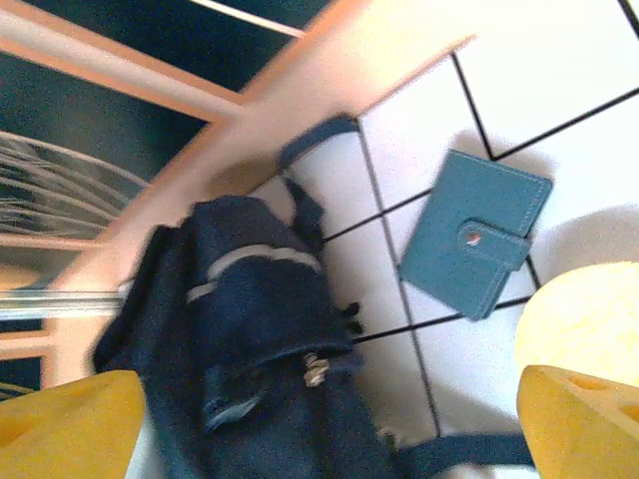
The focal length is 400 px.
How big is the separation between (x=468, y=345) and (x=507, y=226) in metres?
0.091

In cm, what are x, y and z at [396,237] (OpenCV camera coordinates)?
(6.5, -0.6, 33.3)

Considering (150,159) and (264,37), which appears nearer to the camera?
(264,37)

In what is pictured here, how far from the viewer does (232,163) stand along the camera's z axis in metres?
0.411

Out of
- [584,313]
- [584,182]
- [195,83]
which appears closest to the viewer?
[584,313]

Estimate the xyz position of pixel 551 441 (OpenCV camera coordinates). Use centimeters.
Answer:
(4.8, 4.1, 8.0)

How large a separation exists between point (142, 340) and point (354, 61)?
0.834ft

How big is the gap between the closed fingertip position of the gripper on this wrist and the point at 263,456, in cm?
15.7

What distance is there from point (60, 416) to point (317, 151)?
363mm

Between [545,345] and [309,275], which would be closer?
[545,345]

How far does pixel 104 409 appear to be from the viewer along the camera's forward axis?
7.9cm

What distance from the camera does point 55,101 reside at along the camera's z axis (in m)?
0.288

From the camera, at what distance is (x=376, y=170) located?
1.156ft

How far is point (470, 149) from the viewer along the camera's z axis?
0.965 feet

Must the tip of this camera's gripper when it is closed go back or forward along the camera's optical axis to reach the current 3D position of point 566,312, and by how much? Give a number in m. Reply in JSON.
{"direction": "forward", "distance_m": 0.121}

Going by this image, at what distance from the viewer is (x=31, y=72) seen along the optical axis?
260 mm

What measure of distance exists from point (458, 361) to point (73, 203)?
0.421 m

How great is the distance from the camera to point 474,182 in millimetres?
272

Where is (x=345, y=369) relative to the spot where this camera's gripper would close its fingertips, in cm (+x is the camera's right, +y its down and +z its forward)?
(1.6, 5.2, 17.8)

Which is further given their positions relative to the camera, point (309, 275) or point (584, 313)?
point (309, 275)

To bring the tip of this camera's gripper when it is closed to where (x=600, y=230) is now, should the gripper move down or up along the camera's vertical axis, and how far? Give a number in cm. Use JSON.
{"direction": "up", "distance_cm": 4.3}

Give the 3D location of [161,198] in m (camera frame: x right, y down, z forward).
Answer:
(-0.183, -0.053, 0.456)

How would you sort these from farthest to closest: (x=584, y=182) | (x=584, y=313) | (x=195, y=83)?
1. (x=195, y=83)
2. (x=584, y=182)
3. (x=584, y=313)

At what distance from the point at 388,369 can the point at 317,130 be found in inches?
8.96

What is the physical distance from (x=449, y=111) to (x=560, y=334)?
0.183m

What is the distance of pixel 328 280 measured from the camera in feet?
1.249

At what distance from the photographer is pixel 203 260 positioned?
0.302 m
